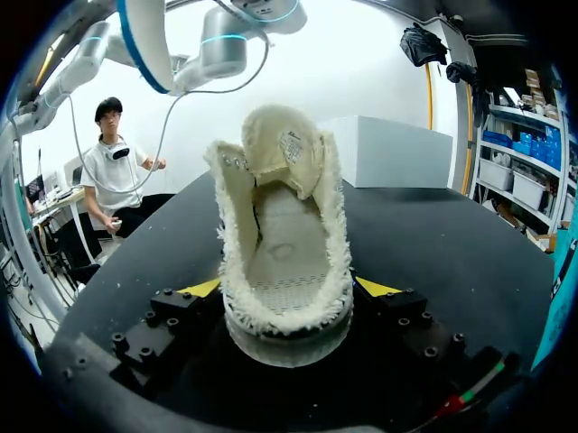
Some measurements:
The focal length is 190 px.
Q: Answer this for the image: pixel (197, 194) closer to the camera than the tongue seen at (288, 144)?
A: No.
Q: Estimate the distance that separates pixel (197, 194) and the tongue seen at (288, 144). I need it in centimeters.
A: ~26.3 cm.
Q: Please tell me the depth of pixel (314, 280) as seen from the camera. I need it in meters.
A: ~0.121 m.
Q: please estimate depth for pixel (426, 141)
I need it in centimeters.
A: ~31.8 cm.
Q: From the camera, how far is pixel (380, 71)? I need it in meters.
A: ~0.925 m.
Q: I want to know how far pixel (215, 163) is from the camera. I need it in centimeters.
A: ~12.1 cm.
